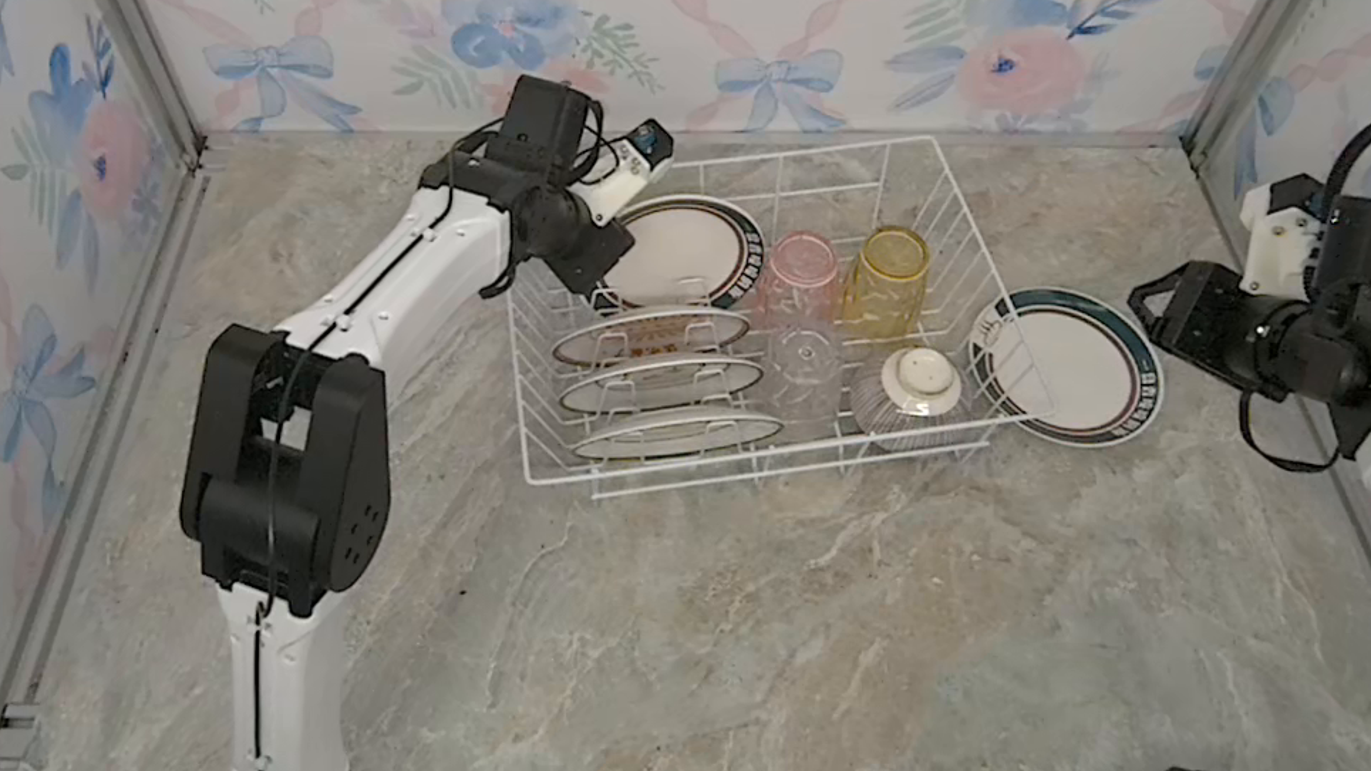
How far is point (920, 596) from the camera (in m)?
0.898
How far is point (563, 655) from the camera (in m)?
0.864
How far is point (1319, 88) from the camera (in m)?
1.072
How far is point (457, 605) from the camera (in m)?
0.891
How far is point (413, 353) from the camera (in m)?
0.613
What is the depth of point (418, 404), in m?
1.012
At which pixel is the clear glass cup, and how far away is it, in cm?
(572, 551), 92.1 cm
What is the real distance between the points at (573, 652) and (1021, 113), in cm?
79.9
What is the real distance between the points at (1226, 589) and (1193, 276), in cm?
34.8
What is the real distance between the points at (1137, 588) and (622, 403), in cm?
46.5
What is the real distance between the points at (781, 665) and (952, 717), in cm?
13.7
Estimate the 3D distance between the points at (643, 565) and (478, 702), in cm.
17.3
